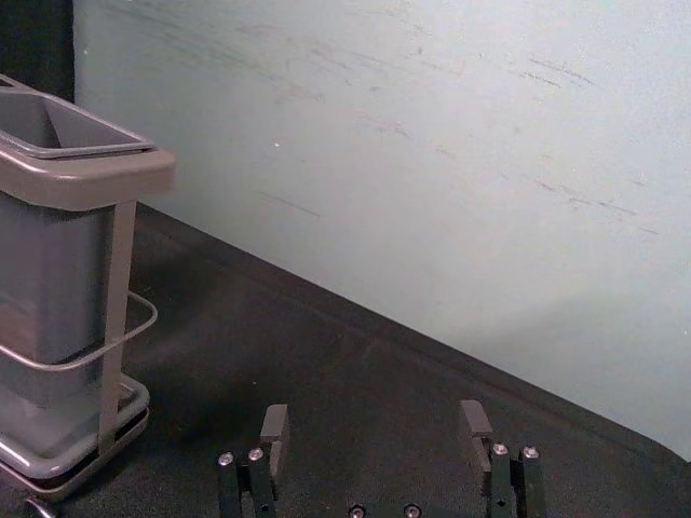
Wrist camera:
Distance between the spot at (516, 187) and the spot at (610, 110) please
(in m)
0.150 m
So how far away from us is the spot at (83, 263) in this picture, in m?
0.164 m
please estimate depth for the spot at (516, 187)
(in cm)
62.6 cm
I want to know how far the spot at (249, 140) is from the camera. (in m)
0.730 m
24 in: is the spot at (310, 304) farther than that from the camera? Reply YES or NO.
NO
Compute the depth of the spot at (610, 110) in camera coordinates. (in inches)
21.9 in
